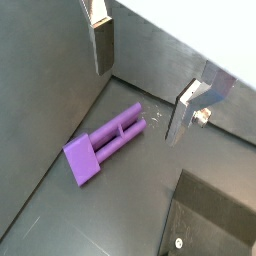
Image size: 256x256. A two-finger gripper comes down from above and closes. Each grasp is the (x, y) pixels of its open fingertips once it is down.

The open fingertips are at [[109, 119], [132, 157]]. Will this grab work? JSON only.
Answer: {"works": true}

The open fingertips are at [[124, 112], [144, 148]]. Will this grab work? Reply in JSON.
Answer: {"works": false, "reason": "off_balance"}

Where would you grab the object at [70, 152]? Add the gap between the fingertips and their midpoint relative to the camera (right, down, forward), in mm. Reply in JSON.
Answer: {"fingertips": [[100, 125], [125, 161]], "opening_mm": 76, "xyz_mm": [-23, 19, 293]}

